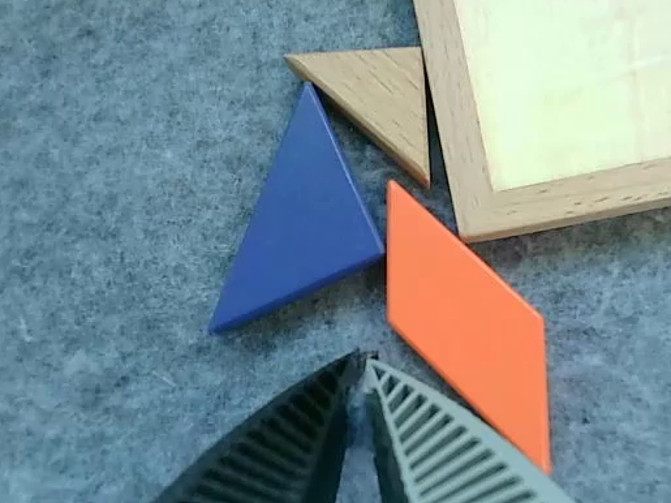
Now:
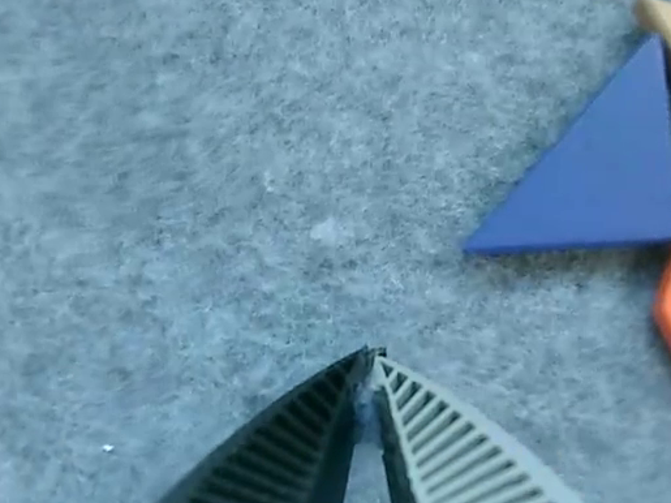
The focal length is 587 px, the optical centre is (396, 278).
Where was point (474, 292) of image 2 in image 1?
[240, 364]
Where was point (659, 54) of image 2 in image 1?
[316, 100]
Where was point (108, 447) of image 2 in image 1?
out of view
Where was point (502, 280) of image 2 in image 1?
[260, 344]
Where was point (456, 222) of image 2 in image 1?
[206, 306]
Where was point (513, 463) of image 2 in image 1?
on the gripper
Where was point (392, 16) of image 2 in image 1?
[94, 141]
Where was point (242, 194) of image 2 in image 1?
[7, 352]
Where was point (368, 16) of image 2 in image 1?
[73, 149]
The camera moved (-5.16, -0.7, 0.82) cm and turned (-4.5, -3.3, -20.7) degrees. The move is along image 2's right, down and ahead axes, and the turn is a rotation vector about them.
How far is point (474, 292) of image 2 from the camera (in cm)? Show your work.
Same point in image 1: (240, 364)
Lens distortion: small
Without the rotation = (240, 364) rotated by (4.5, 3.3, 20.7) degrees = (264, 264)
Disparity in x = 264 - 474 = -210 px
Pixels from centre = 264 - 396 = -132 px
Depth = (focal length · move right - pixels from centre · move ahead) / disparity = (587 · (-5.16) - (-132) · 0.82) / (-210) = (-3028.92 - (-108.24)) / (-210) = -2920.68 / (-210) = 13.9 cm
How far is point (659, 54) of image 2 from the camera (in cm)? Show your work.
Same point in image 1: (316, 100)
Lens distortion: small
Without the rotation = (316, 100) rotated by (4.5, 3.3, 20.7) degrees = (426, 39)
Disparity in x = 426 - 659 = -233 px
Pixels from centre = 426 - 396 = 30 px
Depth = (focal length · move right - pixels from centre · move ahead) / disparity = (587 · (-5.16) - 30 · 0.82) / (-233) = (-3028.92 - 24.6) / (-233) = -3053.52 / (-233) = 13.1 cm
